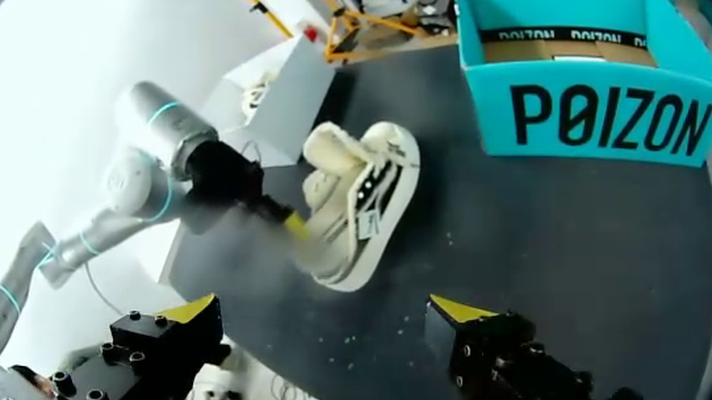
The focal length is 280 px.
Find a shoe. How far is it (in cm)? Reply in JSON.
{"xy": [359, 188], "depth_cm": 32.6}
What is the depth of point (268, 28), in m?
1.897
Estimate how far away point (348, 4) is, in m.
2.005
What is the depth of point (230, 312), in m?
0.503
